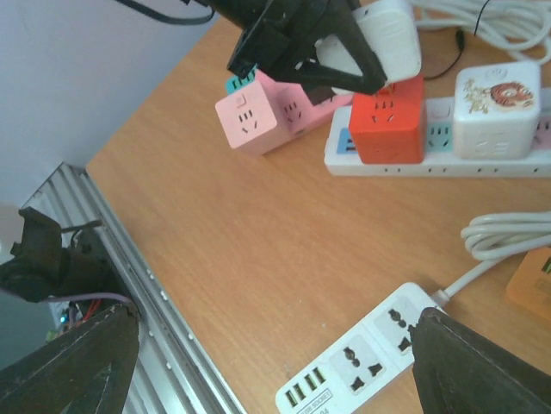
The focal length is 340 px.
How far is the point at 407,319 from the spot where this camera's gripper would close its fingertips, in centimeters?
21.4

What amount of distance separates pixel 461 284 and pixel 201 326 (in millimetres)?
272

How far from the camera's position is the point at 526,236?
25.9cm

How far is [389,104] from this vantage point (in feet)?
0.960

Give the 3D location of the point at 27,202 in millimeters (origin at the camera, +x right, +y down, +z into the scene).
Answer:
(-491, -5, 668)

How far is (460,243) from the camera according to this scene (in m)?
0.305

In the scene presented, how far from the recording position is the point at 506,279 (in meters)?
0.278

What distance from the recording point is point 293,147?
43.7cm

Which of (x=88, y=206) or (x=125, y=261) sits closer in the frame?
(x=125, y=261)

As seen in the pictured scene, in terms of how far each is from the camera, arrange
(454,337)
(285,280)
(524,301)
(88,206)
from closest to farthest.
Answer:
(454,337) → (524,301) → (285,280) → (88,206)

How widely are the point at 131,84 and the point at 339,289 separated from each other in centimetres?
58.0

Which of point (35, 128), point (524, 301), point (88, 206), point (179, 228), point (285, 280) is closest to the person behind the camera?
point (524, 301)

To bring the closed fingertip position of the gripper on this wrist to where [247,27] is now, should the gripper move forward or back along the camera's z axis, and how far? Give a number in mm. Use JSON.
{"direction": "forward", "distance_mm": 121}

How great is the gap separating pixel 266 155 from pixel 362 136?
17.3 cm

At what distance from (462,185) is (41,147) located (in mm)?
696

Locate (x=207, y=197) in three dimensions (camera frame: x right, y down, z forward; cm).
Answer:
(-8.9, -0.9, 46.4)

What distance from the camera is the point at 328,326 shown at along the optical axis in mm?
325

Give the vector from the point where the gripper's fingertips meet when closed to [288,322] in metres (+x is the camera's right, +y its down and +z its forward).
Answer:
(0.015, 0.085, 0.248)

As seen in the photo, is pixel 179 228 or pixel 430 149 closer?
pixel 430 149

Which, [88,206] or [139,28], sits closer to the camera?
[88,206]

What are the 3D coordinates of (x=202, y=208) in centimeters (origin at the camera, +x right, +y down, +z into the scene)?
(-9.5, 0.5, 46.1)

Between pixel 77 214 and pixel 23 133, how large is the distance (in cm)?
18.3

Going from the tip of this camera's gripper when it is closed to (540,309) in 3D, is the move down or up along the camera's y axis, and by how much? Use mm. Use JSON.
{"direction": "down", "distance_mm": 40}

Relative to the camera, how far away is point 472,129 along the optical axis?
264 millimetres

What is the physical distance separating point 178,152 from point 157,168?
44 millimetres

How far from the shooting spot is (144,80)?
680mm

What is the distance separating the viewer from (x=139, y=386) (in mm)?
385
